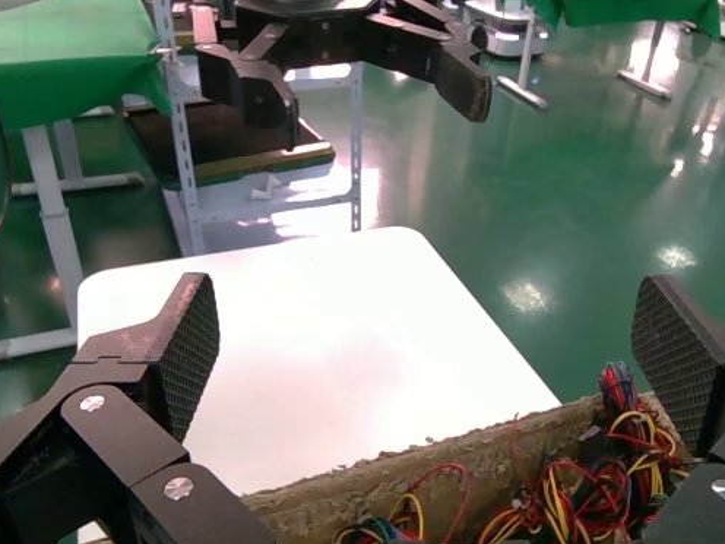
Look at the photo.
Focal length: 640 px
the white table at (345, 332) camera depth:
0.930 metres.
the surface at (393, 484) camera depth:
0.404 metres.
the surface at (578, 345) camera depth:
1.908 metres.
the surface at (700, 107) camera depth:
3.501 metres.
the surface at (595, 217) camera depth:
2.508 metres.
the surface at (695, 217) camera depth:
2.544 metres.
